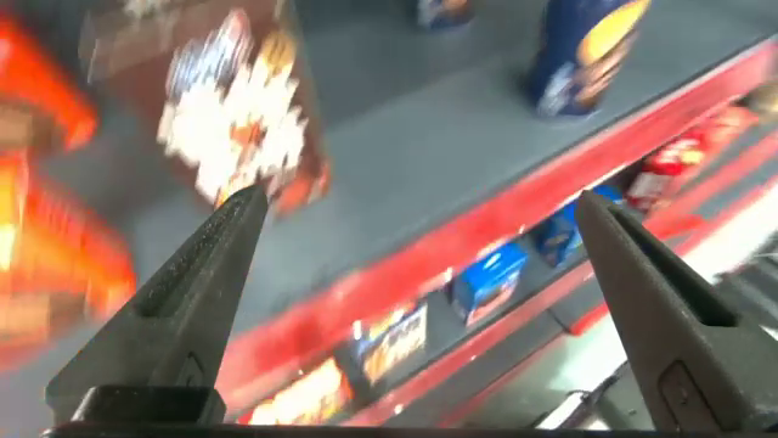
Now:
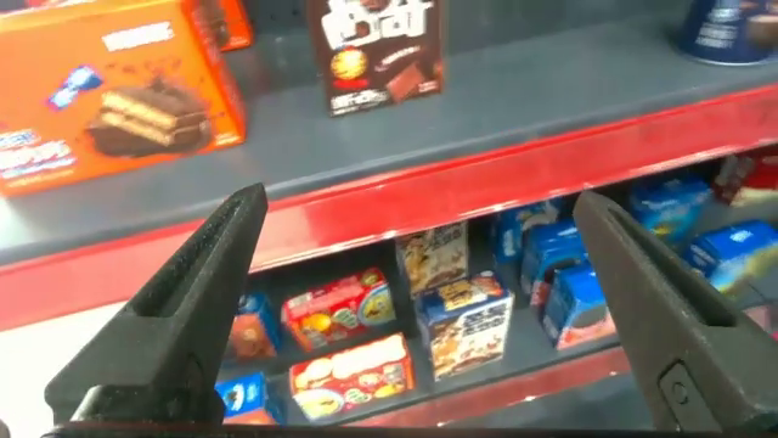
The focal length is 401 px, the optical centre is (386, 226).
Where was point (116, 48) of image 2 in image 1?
out of view
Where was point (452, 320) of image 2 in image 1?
[377, 345]
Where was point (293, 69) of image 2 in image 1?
[163, 172]
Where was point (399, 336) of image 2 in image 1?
[330, 365]
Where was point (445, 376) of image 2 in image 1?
[378, 381]
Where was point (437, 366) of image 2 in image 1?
[370, 378]
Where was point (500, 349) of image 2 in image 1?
[420, 344]
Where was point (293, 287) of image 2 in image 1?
hidden
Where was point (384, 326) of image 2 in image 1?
hidden
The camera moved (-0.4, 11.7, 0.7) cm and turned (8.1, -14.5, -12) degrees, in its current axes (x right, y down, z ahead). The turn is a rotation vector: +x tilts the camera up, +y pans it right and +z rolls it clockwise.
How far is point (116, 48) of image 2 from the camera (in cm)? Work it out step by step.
Match in image 1: out of view, so can't triangulate
Estimated depth ≈ 22.5 cm
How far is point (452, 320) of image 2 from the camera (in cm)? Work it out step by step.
Match in image 1: (377, 345)
Lens distortion: small
With the camera's turn undone = (377, 345) rotated by (-8.1, 14.5, 12) degrees = (449, 419)
Shift in y = 419 − 320 = 99 px
Pixels from centre = 419 − 226 = 193 px
Depth = (focal length × move down − pixels from centre × move ahead) ÷ shift = (401 × 11.7 − 193 × 0.7) ÷ 99 = (4691.7 − 135.1) ÷ 99 = 4556.6 ÷ 99 = 46.0 cm
